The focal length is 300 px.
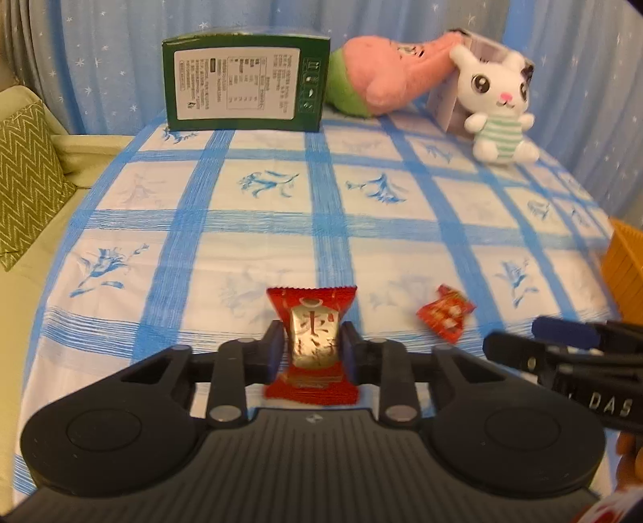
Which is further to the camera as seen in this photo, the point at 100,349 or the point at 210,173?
the point at 210,173

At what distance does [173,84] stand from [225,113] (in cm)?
8.0

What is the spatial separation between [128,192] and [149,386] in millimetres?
254

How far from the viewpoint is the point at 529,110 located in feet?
1.859

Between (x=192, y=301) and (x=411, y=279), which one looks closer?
(x=192, y=301)

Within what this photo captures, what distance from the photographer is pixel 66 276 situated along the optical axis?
17.8 centimetres

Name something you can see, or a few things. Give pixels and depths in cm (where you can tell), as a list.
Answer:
- white bunny plush [496,108]: 33.3 cm
- pink plush [381,80]: 35.7 cm
- orange tray [627,258]
- blue checked tablecloth [257,225]: 24.1 cm
- candy [445,313]: 18.6 cm
- green box [245,85]: 31.5 cm

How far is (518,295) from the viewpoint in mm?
222

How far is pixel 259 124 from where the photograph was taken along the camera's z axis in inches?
13.92

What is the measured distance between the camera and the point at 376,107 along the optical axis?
1.281ft

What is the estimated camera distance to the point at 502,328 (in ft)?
0.651

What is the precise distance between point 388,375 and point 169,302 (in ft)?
0.520

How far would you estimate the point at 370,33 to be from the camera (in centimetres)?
55.1

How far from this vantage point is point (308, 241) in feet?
0.775

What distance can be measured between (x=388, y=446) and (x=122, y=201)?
0.291m

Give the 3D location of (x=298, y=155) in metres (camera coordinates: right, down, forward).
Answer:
(-0.017, -0.111, 0.323)

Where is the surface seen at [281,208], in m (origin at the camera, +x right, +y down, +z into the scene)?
(-0.028, -0.040, 0.258)

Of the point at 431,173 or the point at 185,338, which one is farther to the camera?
the point at 431,173
